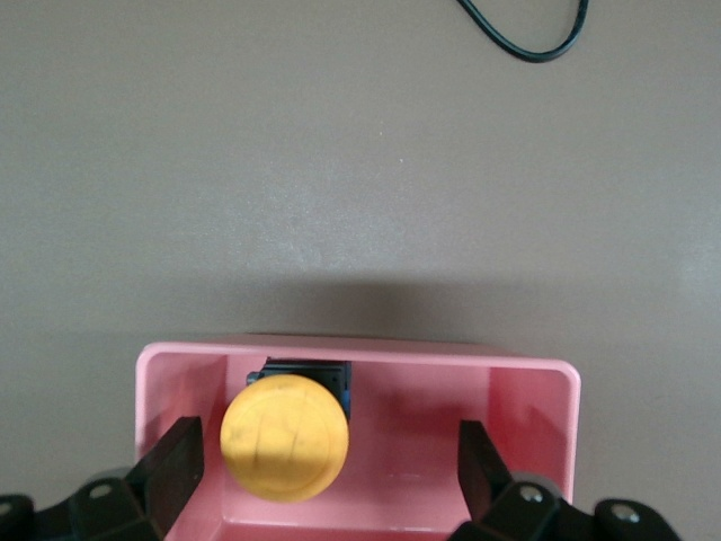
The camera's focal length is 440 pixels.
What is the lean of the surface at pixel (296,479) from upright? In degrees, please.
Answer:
86 deg
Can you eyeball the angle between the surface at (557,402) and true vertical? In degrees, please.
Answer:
6 deg
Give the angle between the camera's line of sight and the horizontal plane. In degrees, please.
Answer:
90 deg
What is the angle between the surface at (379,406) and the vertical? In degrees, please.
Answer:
88 deg
